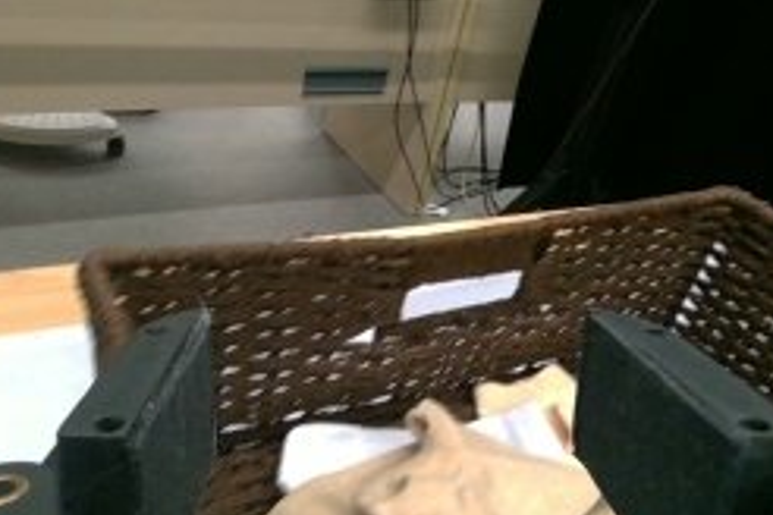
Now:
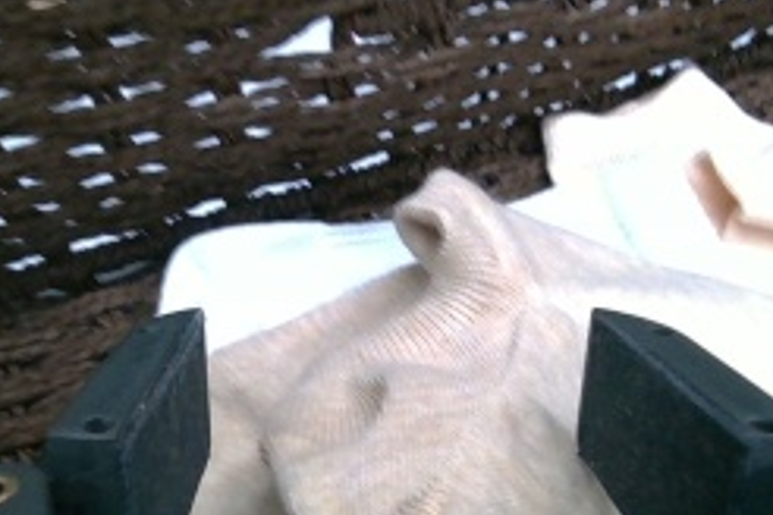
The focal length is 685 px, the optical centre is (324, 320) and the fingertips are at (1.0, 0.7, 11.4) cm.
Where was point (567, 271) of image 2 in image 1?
[484, 448]
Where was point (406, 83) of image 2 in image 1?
[406, 360]
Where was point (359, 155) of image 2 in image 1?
[377, 395]
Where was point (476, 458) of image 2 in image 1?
[445, 504]
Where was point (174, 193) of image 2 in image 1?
[284, 404]
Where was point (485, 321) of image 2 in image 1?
[446, 463]
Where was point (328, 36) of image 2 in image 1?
[373, 335]
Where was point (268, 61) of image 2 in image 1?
[345, 344]
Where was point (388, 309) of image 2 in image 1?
[399, 461]
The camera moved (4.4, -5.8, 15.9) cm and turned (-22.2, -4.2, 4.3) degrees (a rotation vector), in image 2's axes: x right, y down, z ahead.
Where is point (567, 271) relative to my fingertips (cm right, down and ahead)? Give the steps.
Same point in image 1: (484, 448)
Lens distortion: small
Corrected for the turn = (484, 448) rotated by (22.2, 4.2, -4.3) degrees = (539, 164)
Parallax in y = 164 - 271 = -107 px
Pixels from centre = 164 - 320 = -156 px
Depth = (focal length · move down - pixels from centre · move ahead) / parallax = (685 · (-5.8) - (-156) · 15.9) / (-107) = (-3973 - (-2480.4)) / (-107) = -1492.6 / (-107) = 13.9 cm
Right of the camera = (x - centre x) · depth / focal length = (567 - 324) · 13.9 / 685 = 4.9 cm
Down from the camera = (y - centre y) · depth / focal length = (271 - 320) · 13.9 / 685 = -1.0 cm
From the fingertips = (right, down, depth) - fingertips = (4.9, -1.0, 13.9) - (1.0, 0.7, 11.4) = (3.9, -1.7, 2.5) cm
Is that point where the fingertips would close? no
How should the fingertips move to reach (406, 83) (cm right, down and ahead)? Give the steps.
Same point in image 1: (406, 360)
Lens distortion: small
Corrected for the turn = (406, 360) rotated by (22.2, 4.2, -4.3) degrees = (457, 76)
Parallax in x = 457 - 406 = 51 px
Pixels from centre = 457 - 324 = 133 px
Depth = (focal length · move right - pixels from centre · move ahead) / parallax = (685 · 4.4 - 133 · 15.9) / 51 = (3014 - 2114.7) / 51 = 899.3 / 51 = 17.6 cm
Right of the camera = (x - centre x) · depth / focal length = (406 - 324) · 17.6 / 685 = 2.1 cm
Down from the camera = (y - centre y) · depth / focal length = (83 - 320) · 17.6 / 685 = -6.1 cm
From the fingertips = (right, down, depth) - fingertips = (2.1, -6.1, 17.6) - (1.0, 0.7, 11.4) = (1.1, -6.8, 6.2) cm
Is that point where the fingertips would close? no
